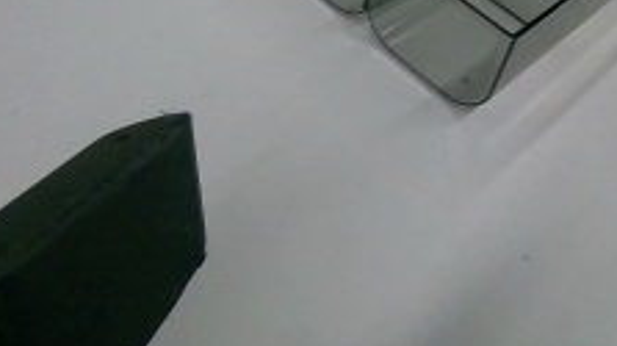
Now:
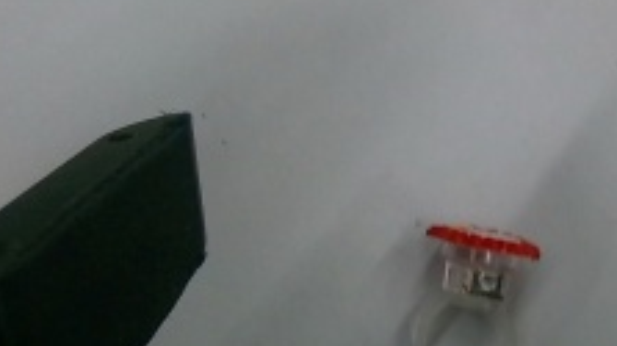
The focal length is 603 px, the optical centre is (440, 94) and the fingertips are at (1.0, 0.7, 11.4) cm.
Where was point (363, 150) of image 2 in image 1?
[285, 307]
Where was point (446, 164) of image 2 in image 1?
[356, 328]
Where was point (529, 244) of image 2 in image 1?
out of view
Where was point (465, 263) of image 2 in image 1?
out of view
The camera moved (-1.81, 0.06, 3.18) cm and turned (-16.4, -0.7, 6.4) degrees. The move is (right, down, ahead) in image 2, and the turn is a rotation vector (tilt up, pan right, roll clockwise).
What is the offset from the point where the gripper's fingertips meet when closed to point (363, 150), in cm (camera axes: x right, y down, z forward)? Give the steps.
Match in image 1: (285, 307)
Lens distortion: small
With the camera's turn undone = (285, 307) rotated by (16.4, 0.7, -6.4) degrees = (316, 140)
Parallax in x = 316 − 363 = -47 px
Pixels from centre = 316 − 440 = -124 px
Depth = (focal length × move right − pixels from centre × move ahead) ÷ parallax = (603 × (-1.81) − (-124) × 3.18) ÷ (-47) = (-1091.43 − (-394.32)) ÷ (-47) = -697.11 ÷ (-47) = 14.8 cm
Right of the camera = (x − centre x) × depth ÷ focal length = (363 − 440) × 14.8 ÷ 603 = -1.9 cm
Down from the camera = (y − centre y) × depth ÷ focal length = (150 − 94) × 14.8 ÷ 603 = 1.4 cm
From the fingertips = (right, down, depth) − fingertips = (-1.9, 1.4, 14.8) − (1.0, 0.7, 11.4) = (-2.9, 0.7, 3.4) cm
Between the fingers? no
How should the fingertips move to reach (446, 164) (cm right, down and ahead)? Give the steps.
Match in image 1: (356, 328)
Lens distortion: small
With the camera's turn undone = (356, 328) rotated by (16.4, 0.7, -6.4) degrees = (384, 152)
Parallax in x = 384 − 446 = -62 px
Pixels from centre = 384 − 440 = -56 px
Depth = (focal length × move right − pixels from centre × move ahead) ÷ parallax = (603 × (-1.81) − (-56) × 3.18) ÷ (-62) = (-1091.43 − (-178.08)) ÷ (-62) = -913.35 ÷ (-62) = 14.7 cm
Right of the camera = (x − centre x) × depth ÷ focal length = (446 − 440) × 14.7 ÷ 603 = 0.1 cm
Down from the camera = (y − centre y) × depth ÷ focal length = (164 − 94) × 14.7 ÷ 603 = 1.7 cm
From the fingertips = (right, down, depth) − fingertips = (0.1, 1.7, 14.7) − (1.0, 0.7, 11.4) = (-0.9, 1.0, 3.3) cm
Between the fingers? no
